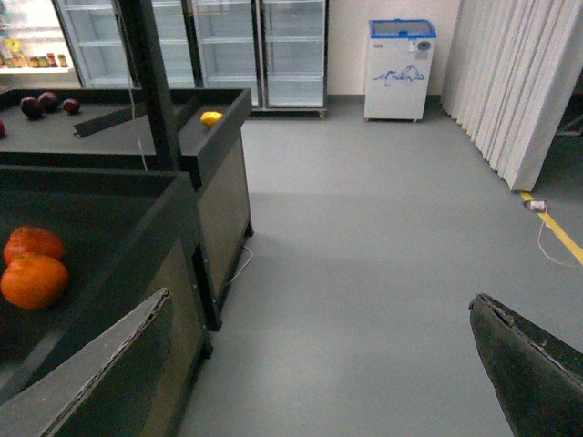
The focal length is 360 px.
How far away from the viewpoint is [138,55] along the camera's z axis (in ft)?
2.516

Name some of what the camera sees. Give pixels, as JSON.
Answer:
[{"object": "black post", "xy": [149, 82]}, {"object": "lemon", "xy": [211, 117]}]

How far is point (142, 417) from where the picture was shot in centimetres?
8.4

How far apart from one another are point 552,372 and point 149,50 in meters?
0.868

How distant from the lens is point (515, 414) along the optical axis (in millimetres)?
83

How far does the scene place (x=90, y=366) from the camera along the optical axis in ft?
0.228

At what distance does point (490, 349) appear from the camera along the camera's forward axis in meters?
0.091

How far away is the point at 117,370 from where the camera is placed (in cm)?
7.4

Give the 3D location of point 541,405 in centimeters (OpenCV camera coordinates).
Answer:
(5.2, 3.8, 7.6)

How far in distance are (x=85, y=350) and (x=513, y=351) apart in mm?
94

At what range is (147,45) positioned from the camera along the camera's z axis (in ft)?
2.473

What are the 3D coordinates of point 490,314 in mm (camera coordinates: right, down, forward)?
(50, 23, 91)

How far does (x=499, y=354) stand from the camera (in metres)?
0.087
